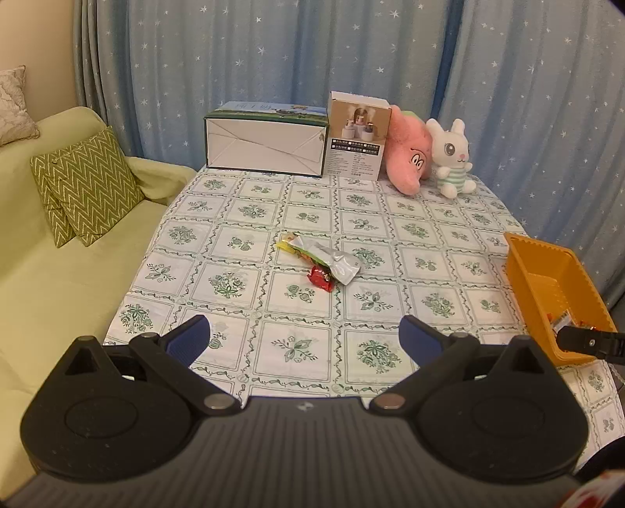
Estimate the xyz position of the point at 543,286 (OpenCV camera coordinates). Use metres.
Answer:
(0.482, 0.079, 0.441)

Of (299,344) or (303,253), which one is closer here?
(299,344)

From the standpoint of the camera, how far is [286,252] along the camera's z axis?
46.0 centimetres

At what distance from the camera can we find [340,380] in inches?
11.90

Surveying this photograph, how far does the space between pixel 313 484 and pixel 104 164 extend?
1282mm

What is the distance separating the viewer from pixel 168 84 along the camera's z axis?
988mm

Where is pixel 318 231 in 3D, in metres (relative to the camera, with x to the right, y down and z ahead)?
(0.023, -0.027, 0.506)

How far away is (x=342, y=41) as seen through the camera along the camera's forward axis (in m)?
0.735

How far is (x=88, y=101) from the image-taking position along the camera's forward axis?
104.4cm

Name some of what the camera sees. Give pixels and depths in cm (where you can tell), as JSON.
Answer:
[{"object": "silver foil packet", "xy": [332, 260], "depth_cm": 42.6}, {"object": "white carton", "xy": [266, 147], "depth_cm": 62.8}, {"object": "small printed box", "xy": [358, 135], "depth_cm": 62.2}, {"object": "orange tray", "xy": [525, 256]}, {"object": "small red packet", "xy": [321, 278], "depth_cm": 40.2}, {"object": "white rabbit plush", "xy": [449, 156], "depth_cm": 60.7}]

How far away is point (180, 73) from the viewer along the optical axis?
945mm

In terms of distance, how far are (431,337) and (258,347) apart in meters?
0.263

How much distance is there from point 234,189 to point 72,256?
2.547ft

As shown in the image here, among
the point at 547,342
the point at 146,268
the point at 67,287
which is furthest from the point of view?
the point at 67,287

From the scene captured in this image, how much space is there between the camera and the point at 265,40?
2.555ft

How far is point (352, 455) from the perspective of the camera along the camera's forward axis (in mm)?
44

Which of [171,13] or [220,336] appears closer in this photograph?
[220,336]

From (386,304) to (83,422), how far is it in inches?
15.49
